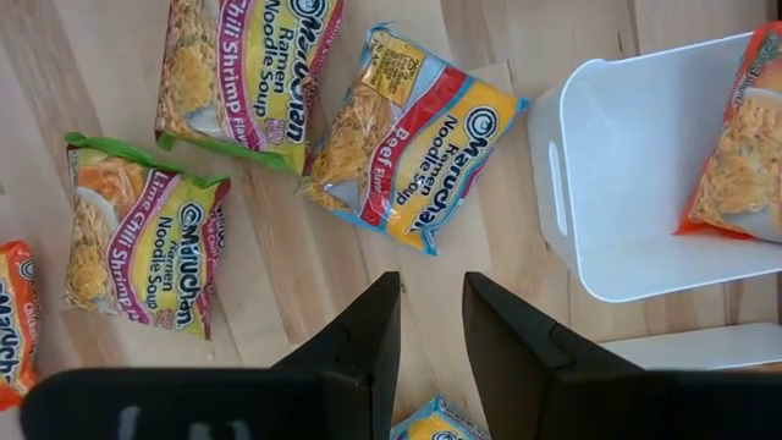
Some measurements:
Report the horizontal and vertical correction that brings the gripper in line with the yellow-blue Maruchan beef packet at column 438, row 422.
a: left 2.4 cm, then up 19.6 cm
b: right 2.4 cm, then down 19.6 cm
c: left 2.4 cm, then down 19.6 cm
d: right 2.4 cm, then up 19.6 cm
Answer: b
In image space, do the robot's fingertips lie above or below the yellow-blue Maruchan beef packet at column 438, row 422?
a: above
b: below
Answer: a
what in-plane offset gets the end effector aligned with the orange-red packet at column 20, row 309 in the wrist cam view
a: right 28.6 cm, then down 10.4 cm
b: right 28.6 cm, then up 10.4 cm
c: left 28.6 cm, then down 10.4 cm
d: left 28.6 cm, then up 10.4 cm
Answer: c
